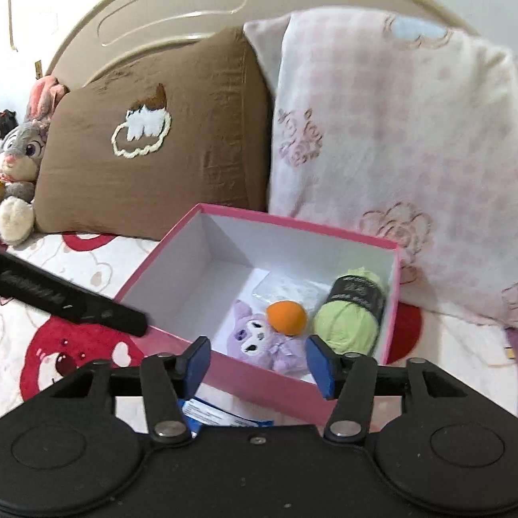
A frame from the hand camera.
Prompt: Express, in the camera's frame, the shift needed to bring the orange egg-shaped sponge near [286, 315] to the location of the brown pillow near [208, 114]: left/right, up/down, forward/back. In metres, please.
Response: 0.102 left, 0.277 up, 0.034 forward

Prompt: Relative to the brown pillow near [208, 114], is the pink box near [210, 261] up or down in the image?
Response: down

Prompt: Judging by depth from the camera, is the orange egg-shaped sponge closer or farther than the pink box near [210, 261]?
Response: closer

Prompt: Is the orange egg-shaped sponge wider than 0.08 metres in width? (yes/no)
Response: No.

